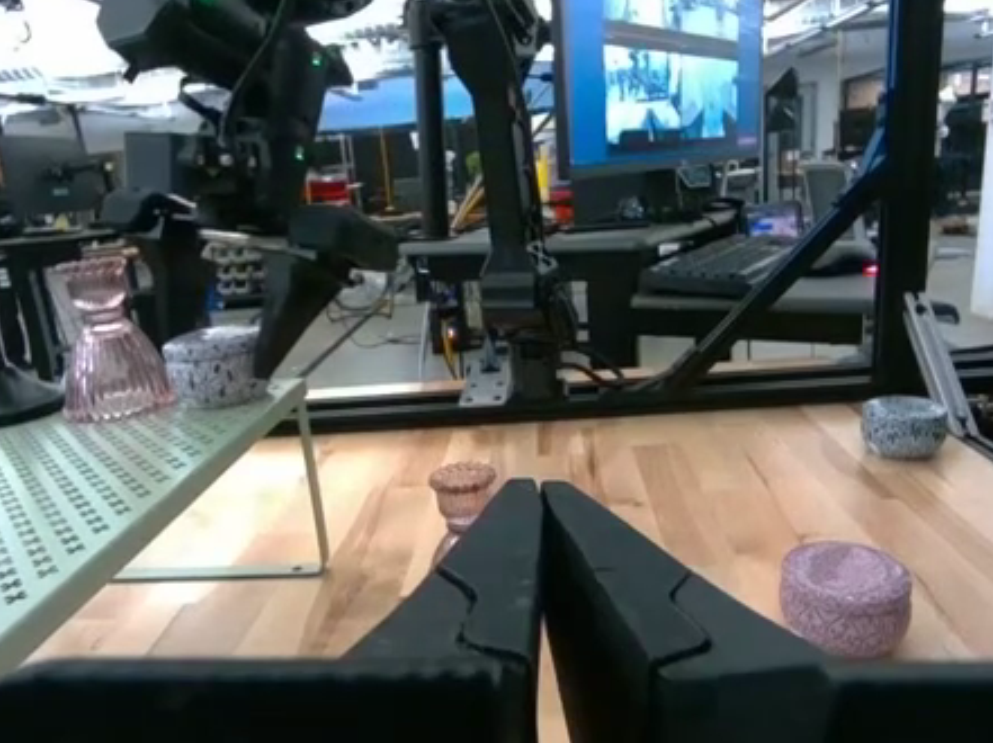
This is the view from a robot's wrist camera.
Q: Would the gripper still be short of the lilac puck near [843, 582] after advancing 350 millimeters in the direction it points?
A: No.
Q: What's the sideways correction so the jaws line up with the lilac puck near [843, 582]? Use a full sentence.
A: The left/right displacement of the lilac puck near [843, 582] relative to the tool tip is 0.182 meters right.
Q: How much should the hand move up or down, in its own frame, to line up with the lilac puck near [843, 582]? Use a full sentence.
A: In the gripper's frame, the vertical correction needed to align with the lilac puck near [843, 582] is 0.171 meters down.
